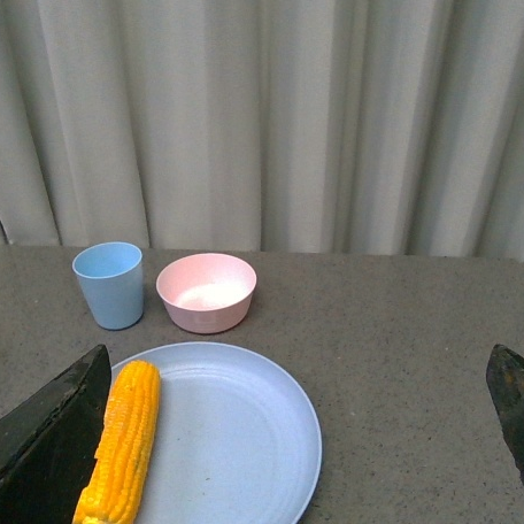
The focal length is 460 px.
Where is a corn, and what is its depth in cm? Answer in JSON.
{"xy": [109, 500], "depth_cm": 31.1}
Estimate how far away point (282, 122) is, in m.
0.619
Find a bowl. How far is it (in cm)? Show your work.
Position in the image: (203, 289)
Edges: (159, 293), (252, 293)
Apparent size = 252 − 159 = 93 px
Real size ≈ 11.2 cm
Depth = focal length × real size / apparent size = 460 × 11.2 / 93 = 55.4 cm
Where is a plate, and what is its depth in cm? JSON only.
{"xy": [237, 452], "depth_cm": 39.0}
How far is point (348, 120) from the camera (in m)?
0.625
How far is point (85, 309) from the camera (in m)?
0.571
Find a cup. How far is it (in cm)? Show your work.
Position in the image: (117, 287)
Edges: (106, 243), (109, 329)
Apparent size = √((109 − 106)² + (329 − 243)²) = 86 px
Real size ≈ 10.2 cm
Depth = focal length × real size / apparent size = 460 × 10.2 / 86 = 54.6 cm
